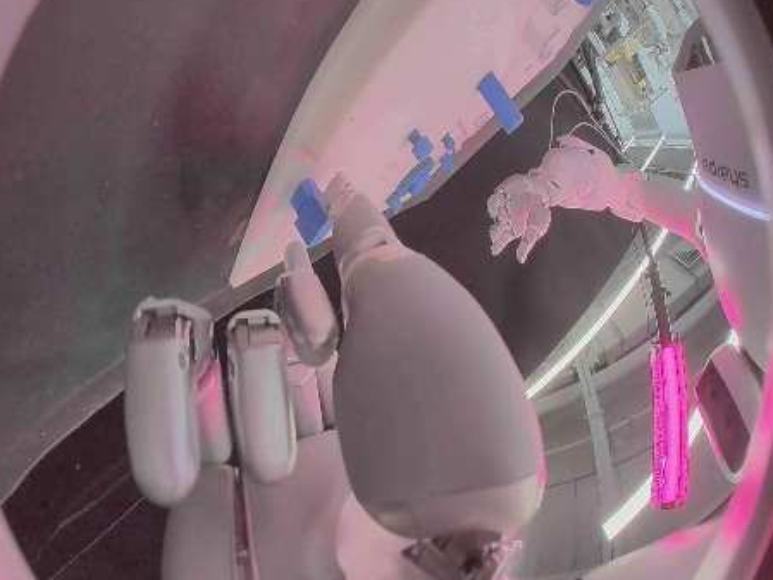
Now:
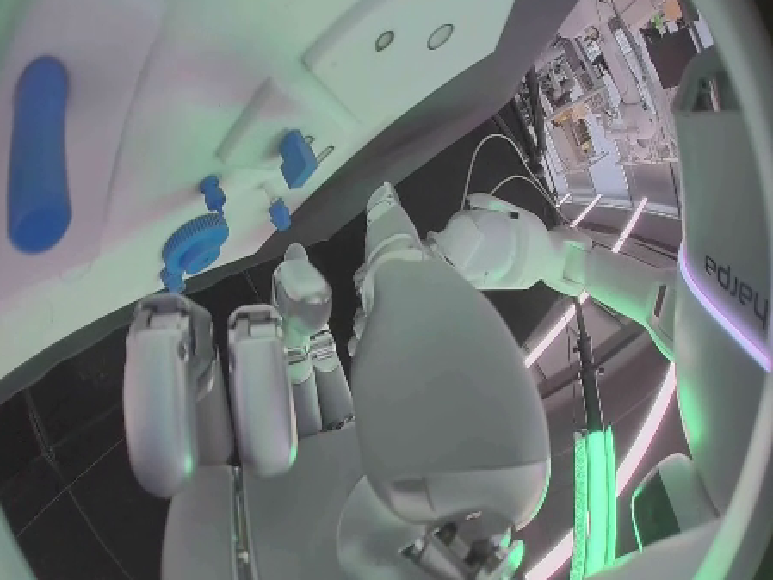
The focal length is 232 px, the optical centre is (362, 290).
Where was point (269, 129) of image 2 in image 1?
[480, 109]
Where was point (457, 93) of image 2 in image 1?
[541, 74]
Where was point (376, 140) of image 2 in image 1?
hidden
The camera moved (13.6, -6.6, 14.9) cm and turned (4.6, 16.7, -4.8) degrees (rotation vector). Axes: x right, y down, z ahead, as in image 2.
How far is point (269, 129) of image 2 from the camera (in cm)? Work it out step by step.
Same point in image 1: (480, 109)
Lens distortion: too large to triangulate
Estimated depth ~ 11.9 cm
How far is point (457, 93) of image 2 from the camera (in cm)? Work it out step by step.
Same point in image 1: (541, 74)
Lens distortion: too large to triangulate
Estimated depth ~ 24.6 cm
